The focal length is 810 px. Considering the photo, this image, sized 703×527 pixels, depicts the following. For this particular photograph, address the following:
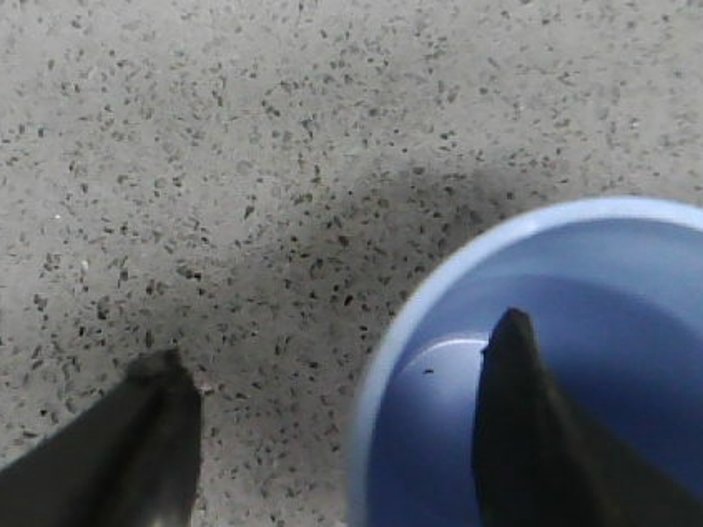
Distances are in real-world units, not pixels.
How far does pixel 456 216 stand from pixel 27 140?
11.7 centimetres

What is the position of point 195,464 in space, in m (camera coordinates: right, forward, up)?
(-0.022, 0.116, -0.028)

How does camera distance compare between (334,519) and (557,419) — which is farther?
(334,519)

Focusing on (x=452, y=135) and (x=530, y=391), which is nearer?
(x=530, y=391)

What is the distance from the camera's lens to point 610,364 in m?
0.170

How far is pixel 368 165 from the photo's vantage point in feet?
0.731

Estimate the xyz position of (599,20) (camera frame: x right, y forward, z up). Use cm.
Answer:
(7.1, 23.2, 7.0)

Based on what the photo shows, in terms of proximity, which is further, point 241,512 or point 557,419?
point 241,512

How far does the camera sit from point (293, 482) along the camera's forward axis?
0.210 m

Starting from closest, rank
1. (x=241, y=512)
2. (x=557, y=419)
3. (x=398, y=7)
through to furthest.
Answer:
(x=557, y=419) → (x=241, y=512) → (x=398, y=7)

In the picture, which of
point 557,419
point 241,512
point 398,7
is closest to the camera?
point 557,419

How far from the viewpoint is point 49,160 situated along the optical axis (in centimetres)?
21.8

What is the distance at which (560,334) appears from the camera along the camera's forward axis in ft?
0.582

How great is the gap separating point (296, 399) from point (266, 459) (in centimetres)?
1.7

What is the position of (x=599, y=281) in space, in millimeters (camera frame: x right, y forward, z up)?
(46, 151, -3)

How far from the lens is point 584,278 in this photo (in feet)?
0.503

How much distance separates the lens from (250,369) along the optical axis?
21.3 cm

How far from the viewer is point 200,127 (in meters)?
0.222

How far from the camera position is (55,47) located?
0.731ft

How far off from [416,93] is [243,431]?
0.336ft

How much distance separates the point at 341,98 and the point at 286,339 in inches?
2.68

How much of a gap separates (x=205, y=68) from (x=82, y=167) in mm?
43

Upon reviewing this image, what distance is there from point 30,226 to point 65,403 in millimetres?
47
